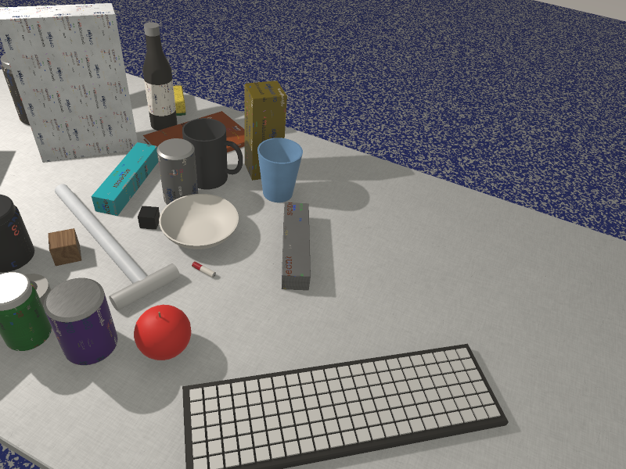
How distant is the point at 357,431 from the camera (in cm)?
65.5

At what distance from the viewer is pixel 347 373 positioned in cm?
71.7

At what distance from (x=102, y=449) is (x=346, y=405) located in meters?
0.317

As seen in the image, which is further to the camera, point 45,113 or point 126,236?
point 45,113

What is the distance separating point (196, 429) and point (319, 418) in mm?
161

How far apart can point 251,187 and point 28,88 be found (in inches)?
17.62

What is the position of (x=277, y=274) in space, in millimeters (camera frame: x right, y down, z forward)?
(-62, 70, 863)

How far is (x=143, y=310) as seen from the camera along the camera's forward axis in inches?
30.82

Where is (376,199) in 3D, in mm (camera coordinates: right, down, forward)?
(133, -73, 1040)

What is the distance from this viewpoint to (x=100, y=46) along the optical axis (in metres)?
0.917

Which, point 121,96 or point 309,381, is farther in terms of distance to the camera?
point 121,96

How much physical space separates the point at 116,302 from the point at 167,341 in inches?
5.38

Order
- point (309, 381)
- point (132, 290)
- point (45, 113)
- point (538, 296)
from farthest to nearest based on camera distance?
point (45, 113) → point (538, 296) → point (132, 290) → point (309, 381)

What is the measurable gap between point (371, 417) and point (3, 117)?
1039 mm

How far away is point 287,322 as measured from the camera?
31.19 inches

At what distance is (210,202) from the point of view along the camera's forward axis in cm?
94.7

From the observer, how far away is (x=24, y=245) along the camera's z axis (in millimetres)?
805

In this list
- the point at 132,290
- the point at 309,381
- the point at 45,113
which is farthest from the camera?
the point at 45,113

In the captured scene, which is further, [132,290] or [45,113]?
[45,113]

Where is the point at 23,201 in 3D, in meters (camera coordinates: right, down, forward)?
(-0.544, -0.063, 0.937)

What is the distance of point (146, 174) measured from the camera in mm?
1018

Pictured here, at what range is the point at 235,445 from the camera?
0.627 meters

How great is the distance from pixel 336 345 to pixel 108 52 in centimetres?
68.0
